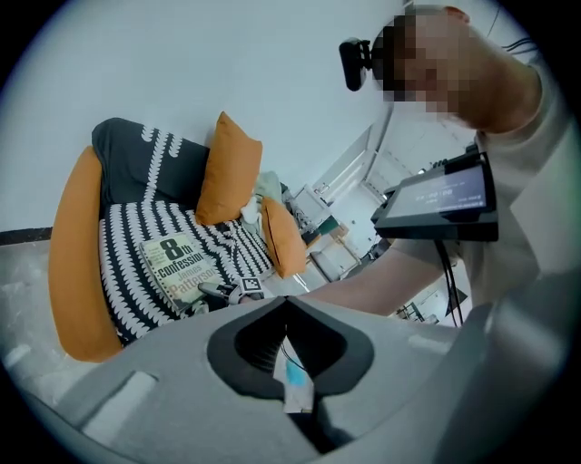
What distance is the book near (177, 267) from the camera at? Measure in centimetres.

32.4 cm

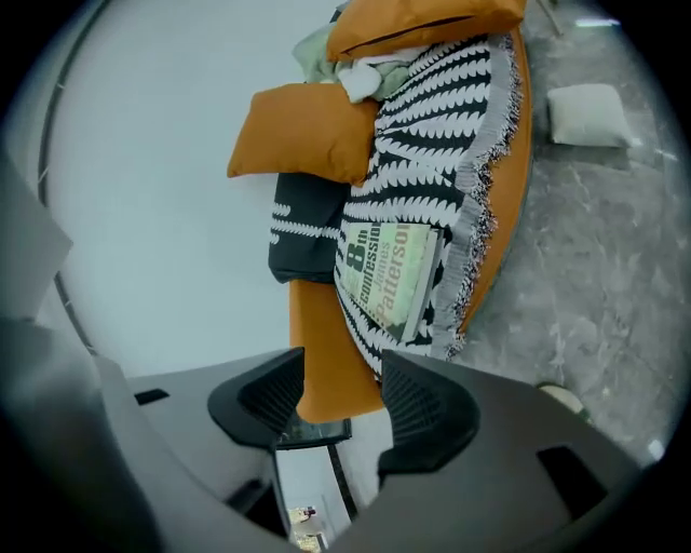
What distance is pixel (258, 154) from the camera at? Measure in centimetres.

41.5 cm

